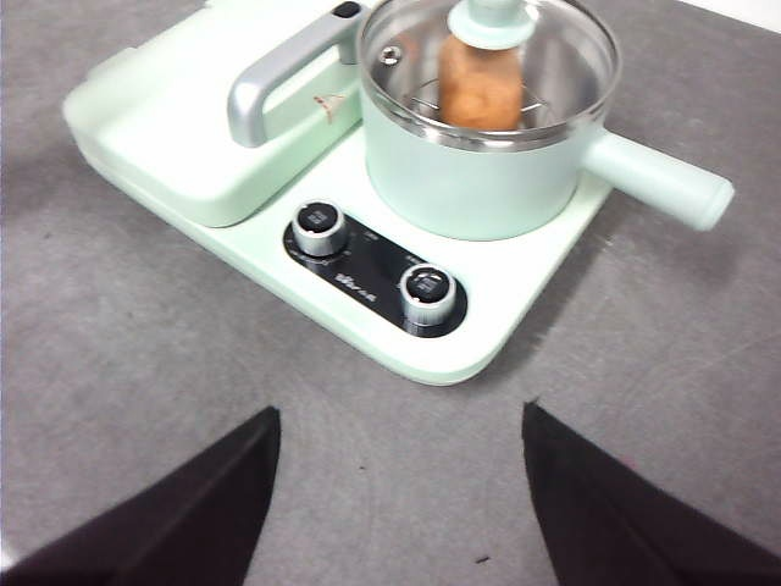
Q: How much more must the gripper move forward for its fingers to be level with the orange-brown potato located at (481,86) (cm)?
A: 24.8
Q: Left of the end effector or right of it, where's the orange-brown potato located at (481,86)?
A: right
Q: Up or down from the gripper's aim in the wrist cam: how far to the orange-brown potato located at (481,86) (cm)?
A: up by 6.7
